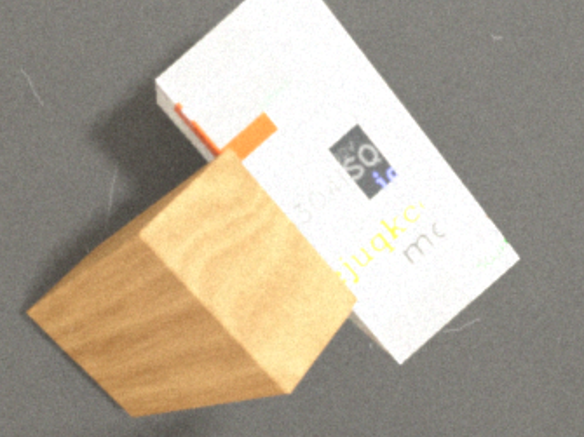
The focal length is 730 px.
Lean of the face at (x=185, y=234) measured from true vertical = 58°
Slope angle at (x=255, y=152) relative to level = 0°
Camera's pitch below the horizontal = 79°
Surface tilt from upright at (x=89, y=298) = 32°
